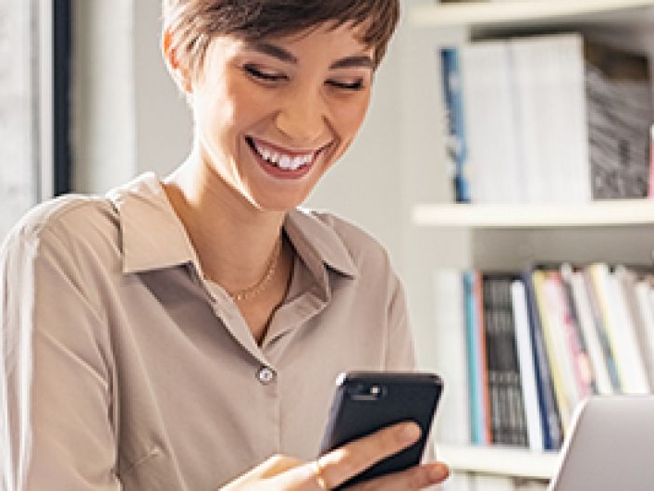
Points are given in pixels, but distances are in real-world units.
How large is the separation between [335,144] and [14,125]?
1.24 metres

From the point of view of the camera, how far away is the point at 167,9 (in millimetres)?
2034

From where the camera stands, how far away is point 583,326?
3.30 meters

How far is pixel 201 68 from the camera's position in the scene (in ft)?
6.47

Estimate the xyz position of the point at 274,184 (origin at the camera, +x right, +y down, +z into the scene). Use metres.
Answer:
(-0.05, -0.06, 1.94)

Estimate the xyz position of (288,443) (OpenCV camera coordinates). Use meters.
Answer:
(-0.04, 0.22, 2.09)

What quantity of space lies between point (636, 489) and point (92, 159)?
1.67 m

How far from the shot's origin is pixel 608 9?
3.29 metres

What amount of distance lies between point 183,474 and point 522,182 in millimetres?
1542

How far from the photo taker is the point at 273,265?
2.23 metres

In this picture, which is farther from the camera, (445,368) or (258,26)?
(445,368)

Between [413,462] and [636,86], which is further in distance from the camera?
[636,86]

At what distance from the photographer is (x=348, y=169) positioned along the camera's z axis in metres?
3.68

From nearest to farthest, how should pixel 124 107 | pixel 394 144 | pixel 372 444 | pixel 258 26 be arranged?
pixel 372 444
pixel 258 26
pixel 124 107
pixel 394 144

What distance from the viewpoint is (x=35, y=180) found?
3.15 metres

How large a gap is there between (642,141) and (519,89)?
0.79 ft

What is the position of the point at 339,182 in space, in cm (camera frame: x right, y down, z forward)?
(2, -12, 365)

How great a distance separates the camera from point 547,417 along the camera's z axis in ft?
10.9

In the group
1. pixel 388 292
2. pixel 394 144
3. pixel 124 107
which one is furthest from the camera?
pixel 394 144

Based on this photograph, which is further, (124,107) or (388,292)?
(124,107)

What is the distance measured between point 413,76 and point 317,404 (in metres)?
1.64

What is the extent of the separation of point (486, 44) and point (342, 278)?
4.15 ft

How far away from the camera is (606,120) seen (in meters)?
3.39
